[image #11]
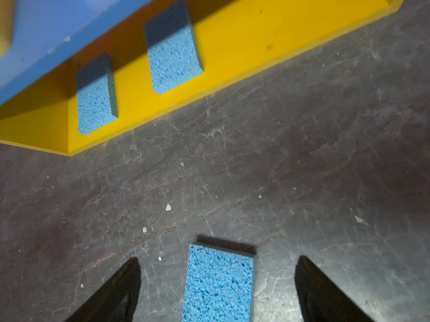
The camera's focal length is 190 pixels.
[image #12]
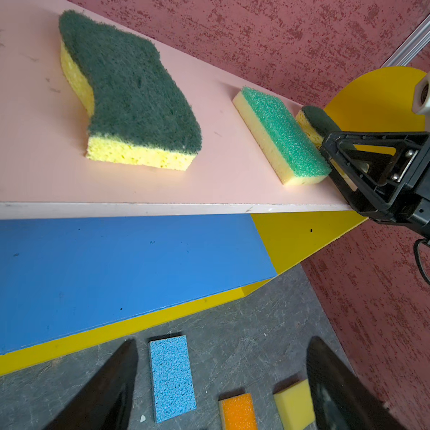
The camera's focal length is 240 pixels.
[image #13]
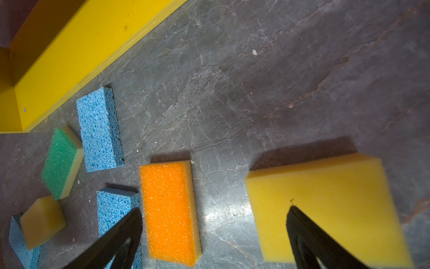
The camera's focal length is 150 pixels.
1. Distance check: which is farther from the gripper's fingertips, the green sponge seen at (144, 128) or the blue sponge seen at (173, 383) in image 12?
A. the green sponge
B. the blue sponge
B.
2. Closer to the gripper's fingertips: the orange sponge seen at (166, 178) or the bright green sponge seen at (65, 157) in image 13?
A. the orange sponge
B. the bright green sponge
A.
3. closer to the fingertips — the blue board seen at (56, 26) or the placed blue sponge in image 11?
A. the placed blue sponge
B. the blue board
B.
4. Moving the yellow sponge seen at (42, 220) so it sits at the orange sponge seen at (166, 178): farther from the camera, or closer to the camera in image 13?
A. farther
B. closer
B.
